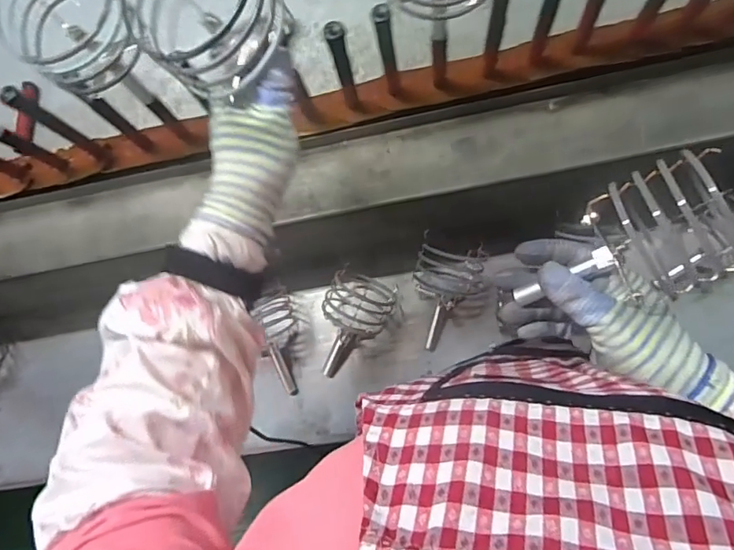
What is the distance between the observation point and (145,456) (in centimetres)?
31.6

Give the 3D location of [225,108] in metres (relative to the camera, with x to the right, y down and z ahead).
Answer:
(-0.102, -0.121, 0.368)

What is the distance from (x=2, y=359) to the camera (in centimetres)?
79.7

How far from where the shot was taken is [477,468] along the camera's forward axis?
10.06 inches

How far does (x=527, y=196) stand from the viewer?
2.344 ft

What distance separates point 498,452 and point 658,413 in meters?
0.089

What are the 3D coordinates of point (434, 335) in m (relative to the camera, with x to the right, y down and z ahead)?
(0.094, 0.084, 0.708)

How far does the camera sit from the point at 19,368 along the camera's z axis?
805 millimetres

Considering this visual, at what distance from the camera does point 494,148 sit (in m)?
0.566

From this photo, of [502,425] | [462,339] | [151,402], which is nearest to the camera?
[502,425]

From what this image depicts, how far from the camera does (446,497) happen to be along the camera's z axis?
9.59 inches

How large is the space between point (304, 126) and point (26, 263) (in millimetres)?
381

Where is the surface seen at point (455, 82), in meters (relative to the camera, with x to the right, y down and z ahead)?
(0.100, -0.217, 0.571)

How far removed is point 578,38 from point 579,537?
0.495 meters

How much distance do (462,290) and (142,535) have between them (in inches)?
20.50

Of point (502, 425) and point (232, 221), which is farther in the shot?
point (232, 221)

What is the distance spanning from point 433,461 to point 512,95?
450mm

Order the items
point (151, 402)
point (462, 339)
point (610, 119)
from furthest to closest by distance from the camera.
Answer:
1. point (462, 339)
2. point (610, 119)
3. point (151, 402)

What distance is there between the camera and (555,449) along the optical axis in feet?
0.872

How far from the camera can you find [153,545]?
26.8cm

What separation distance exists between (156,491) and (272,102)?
0.897ft

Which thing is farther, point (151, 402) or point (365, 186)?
point (365, 186)

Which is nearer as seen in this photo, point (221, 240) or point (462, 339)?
point (221, 240)
